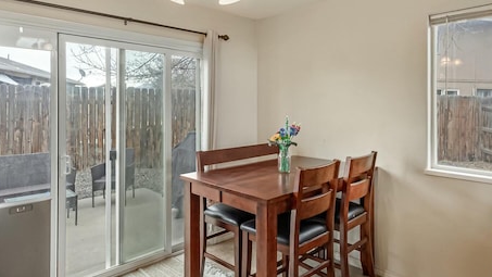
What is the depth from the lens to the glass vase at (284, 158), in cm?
258.6
